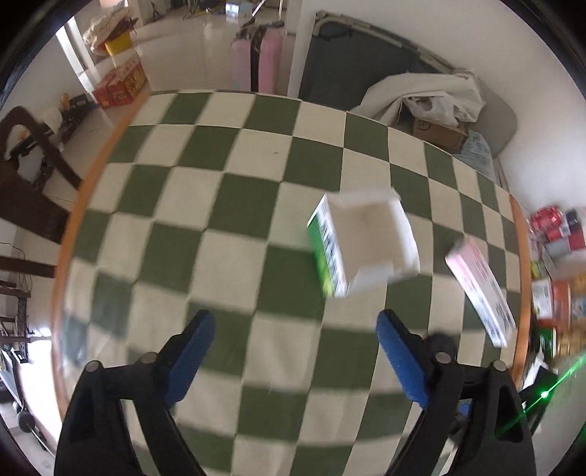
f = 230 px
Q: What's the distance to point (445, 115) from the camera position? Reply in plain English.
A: Around 0.549 m.
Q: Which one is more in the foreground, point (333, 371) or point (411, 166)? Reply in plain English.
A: That would be point (333, 371).
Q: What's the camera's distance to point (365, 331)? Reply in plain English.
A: 0.238 m from the camera.
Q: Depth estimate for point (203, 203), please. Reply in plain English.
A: Roughly 0.251 m from the viewpoint.
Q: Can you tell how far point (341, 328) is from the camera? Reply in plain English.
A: It's 0.236 m away.
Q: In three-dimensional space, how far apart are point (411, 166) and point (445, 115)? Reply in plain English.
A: About 0.536 m.
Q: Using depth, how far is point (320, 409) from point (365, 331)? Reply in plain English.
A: Roughly 0.108 m.
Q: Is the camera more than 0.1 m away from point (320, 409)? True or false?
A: True.
